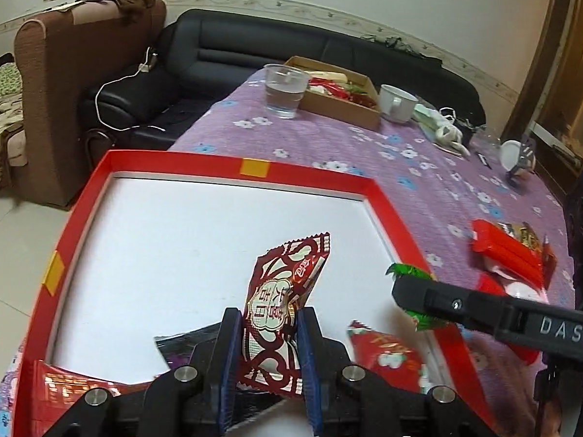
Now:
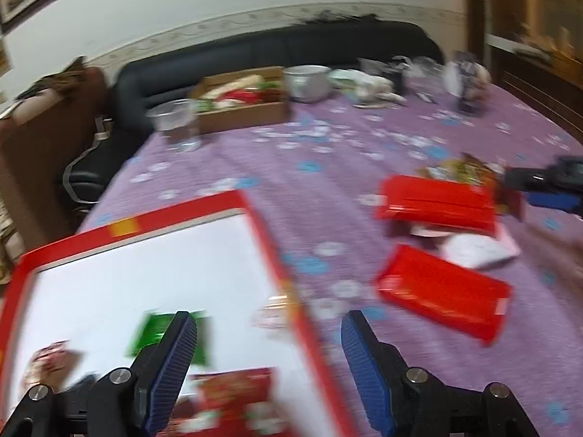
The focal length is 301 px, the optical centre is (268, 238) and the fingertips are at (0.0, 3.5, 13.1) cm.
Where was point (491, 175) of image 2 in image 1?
[540, 247]
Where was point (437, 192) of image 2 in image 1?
[514, 246]
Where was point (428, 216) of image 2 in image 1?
[507, 261]
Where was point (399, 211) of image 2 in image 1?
[490, 250]
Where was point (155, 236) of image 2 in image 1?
[278, 189]
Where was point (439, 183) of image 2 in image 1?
[512, 239]
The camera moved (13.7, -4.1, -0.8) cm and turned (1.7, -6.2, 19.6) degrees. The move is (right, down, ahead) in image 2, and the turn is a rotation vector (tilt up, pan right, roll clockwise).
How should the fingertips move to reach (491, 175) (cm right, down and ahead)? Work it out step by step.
Same point in image 1: (540, 247)
Lens distortion: too large to triangulate
Depth by eye ≈ 23.7 cm
Right of the camera ≈ 22.5 cm
Down from the camera ≈ -6.4 cm
Offset = (right, down, depth) - fingertips = (22.5, -6.4, 23.7) - (0.0, 3.5, 13.1) = (22.5, -9.9, 10.6) cm
Between the fingers? no
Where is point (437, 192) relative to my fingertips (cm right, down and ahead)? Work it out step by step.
Same point in image 1: (514, 246)
Lens distortion: too large to triangulate
Depth by eye ≈ 23.0 cm
Right of the camera ≈ 14.8 cm
Down from the camera ≈ -4.0 cm
Offset = (right, down, depth) - fingertips = (14.8, -4.0, 23.0) - (0.0, 3.5, 13.1) = (14.8, -7.5, 9.9) cm
Between the fingers? no
